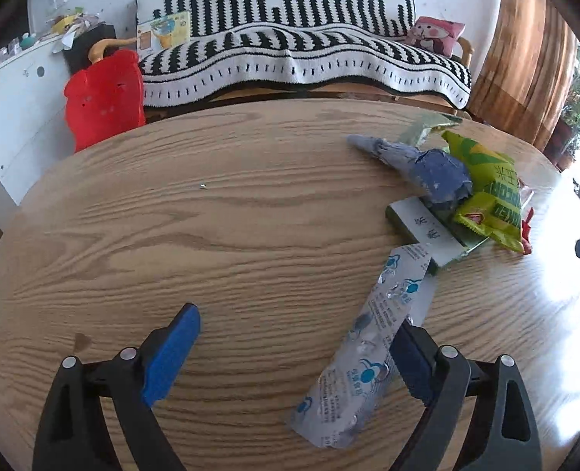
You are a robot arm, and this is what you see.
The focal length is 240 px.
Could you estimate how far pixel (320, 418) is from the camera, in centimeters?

7.5

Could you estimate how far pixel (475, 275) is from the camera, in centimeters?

13.1

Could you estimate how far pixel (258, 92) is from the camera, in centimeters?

71.1

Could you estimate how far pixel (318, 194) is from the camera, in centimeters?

17.1

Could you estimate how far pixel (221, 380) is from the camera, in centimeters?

9.7

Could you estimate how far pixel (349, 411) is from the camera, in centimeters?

7.0

